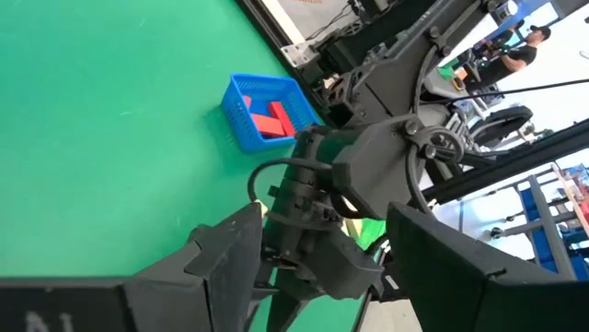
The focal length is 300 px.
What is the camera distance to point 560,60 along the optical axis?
2.985 metres

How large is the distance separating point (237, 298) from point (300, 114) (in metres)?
0.461

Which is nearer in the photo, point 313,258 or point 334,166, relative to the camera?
point 334,166

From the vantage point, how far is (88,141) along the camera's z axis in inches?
11.92

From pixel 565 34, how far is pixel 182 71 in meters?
3.950

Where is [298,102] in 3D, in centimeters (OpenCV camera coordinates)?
(0.3, -11.5, 52.0)

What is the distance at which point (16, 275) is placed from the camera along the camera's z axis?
0.225 m

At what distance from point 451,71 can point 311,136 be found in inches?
40.43

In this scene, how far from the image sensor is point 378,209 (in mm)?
195

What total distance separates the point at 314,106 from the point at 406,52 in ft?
1.182

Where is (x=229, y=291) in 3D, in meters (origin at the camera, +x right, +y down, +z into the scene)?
(-0.016, 0.029, 0.071)

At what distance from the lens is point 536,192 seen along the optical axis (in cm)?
338.0

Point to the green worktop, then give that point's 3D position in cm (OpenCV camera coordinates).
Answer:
[102, 138], at (-20.6, -3.2, 31.3)

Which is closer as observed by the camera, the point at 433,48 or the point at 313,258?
the point at 313,258

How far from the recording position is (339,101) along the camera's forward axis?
268 millimetres

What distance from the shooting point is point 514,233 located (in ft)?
10.445

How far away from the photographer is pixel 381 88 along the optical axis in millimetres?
277

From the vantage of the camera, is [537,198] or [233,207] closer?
[233,207]

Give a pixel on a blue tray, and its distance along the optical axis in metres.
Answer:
[241,121], 0.429 metres
